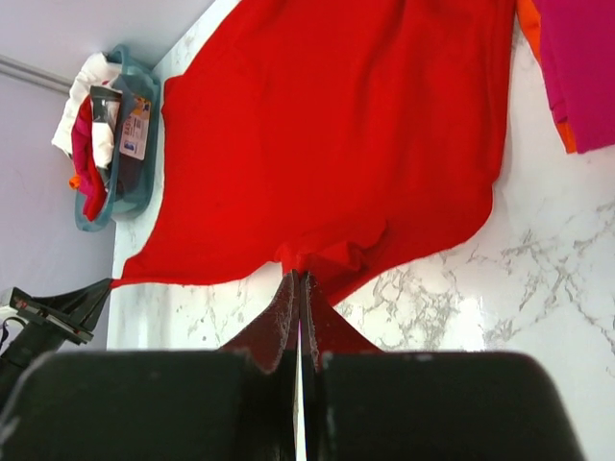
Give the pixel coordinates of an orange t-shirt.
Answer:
(530, 22)

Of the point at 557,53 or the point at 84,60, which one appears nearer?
the point at 557,53

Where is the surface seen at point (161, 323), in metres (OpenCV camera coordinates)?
(-0.241, 0.154, 0.627)

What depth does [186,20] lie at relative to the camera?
2.264ft

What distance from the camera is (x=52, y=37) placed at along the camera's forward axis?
2.392 feet

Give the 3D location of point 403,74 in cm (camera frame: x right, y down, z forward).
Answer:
(8.5, -13.8, 32.8)

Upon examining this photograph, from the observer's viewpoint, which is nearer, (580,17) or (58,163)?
(580,17)

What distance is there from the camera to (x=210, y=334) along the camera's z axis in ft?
1.69

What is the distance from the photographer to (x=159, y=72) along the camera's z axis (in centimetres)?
78.5

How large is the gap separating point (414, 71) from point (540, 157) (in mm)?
131

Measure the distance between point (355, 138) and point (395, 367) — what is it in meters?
0.34

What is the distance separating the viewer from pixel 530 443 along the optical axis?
0.03m

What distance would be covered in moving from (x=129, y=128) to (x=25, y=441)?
0.76m

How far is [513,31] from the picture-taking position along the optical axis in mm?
273

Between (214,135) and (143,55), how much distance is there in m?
0.37

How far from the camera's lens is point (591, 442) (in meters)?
0.21

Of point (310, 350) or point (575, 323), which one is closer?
point (310, 350)

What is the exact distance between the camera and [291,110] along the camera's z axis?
0.44 m
